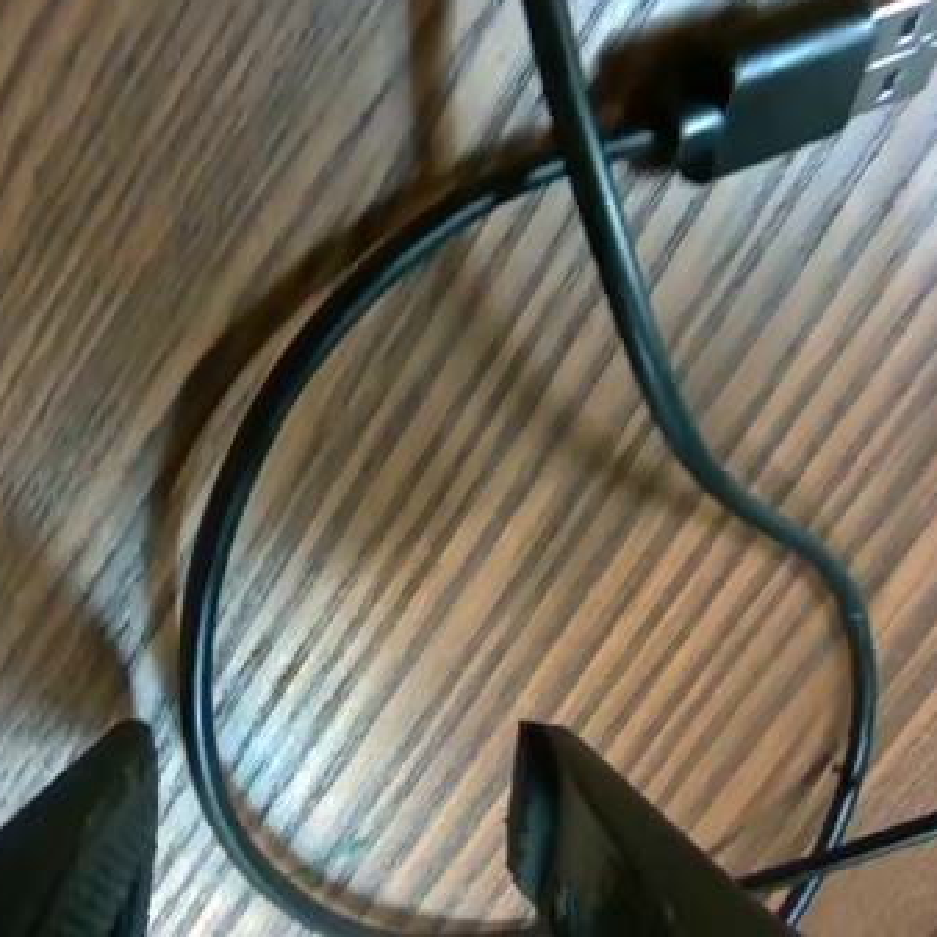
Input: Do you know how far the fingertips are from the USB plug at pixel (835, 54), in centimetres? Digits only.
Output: 8.6
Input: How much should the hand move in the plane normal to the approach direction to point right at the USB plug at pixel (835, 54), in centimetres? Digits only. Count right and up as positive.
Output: 4.7, 6.9
